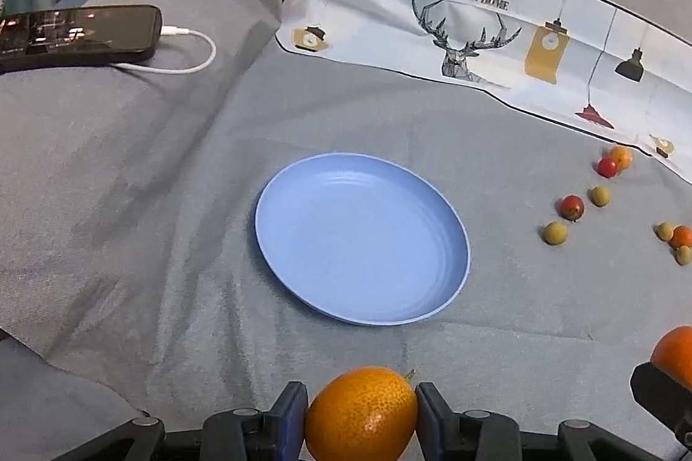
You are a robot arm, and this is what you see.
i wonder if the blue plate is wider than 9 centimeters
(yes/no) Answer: Yes.
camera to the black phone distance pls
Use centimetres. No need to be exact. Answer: Roughly 25 centimeters.
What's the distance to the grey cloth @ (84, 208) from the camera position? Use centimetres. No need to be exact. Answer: Roughly 23 centimeters.
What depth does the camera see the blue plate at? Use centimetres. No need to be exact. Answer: Roughly 41 centimeters.
